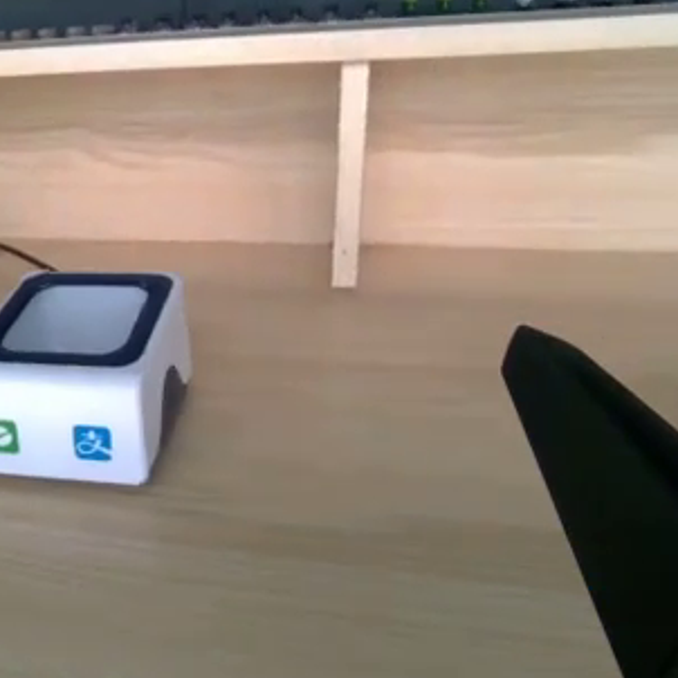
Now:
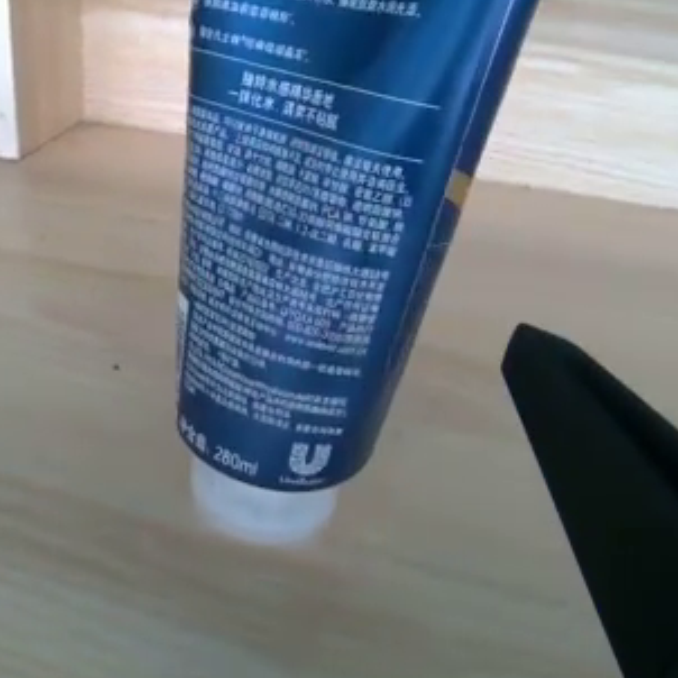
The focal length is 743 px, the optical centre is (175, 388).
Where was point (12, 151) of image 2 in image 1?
[350, 280]
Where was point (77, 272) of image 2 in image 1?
hidden
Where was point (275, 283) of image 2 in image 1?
out of view
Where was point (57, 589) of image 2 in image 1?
out of view
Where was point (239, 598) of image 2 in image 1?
out of view
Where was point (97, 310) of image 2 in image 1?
hidden
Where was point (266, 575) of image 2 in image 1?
out of view
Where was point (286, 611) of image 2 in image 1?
out of view
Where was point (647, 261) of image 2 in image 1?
out of view
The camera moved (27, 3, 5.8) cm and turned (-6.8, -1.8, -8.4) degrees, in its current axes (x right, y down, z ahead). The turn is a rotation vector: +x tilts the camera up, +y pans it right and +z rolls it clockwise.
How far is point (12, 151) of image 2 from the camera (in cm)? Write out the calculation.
In image 1: (350, 280)
Lens distortion: small
With the camera's turn undone = (350, 280) rotated by (6.8, 1.8, 8.4) degrees = (400, 217)
Disparity in x = 400 - 12 = 388 px
Pixels from centre = 400 - 175 = 225 px
Depth = (focal length · move right - pixels from centre · move ahead) / disparity = (743 · 27 - 225 · 5.8) / 388 = (20061 - 1305) / 388 = 18756 / 388 = 48.3 cm
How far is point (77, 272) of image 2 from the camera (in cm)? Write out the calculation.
In image 1: hidden, so can't triangulate
Depth ≈ 36.5 cm
